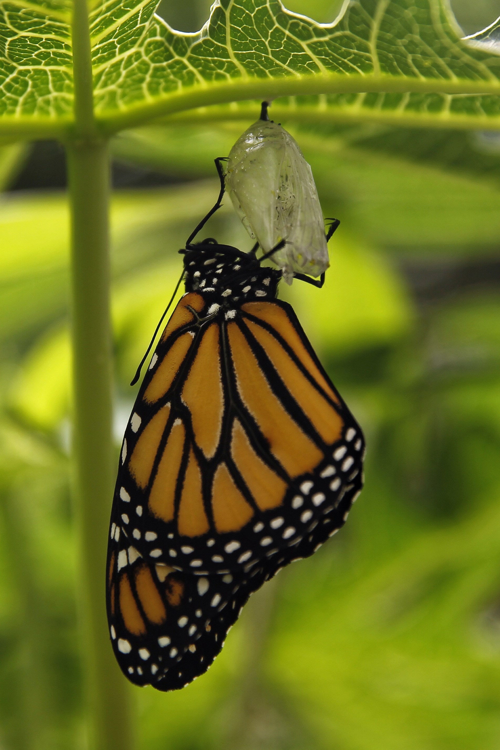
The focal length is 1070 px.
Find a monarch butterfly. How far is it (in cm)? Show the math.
Position in the image: (222, 467)
Edges: (166, 688), (219, 160)
Size in pixels = √((219 - 166)² + (688 - 160)²) = 531 px
Actual size ≈ 7.4 cm
Distance = focal length × actual size / size in pixels = 1070 × 7.4 / 531 = 14.9 cm
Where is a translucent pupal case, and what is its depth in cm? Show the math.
Position in the image: (278, 199)
Edges: (250, 127), (311, 275)
Size in pixels = √((311 - 250)² + (275 - 127)²) = 160 px
Actual size ≈ 1.9 cm
Distance = focal length × actual size / size in pixels = 1070 × 1.9 / 160 = 12.7 cm
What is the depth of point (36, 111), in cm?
13.1
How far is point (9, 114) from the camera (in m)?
0.133
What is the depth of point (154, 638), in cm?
14.6
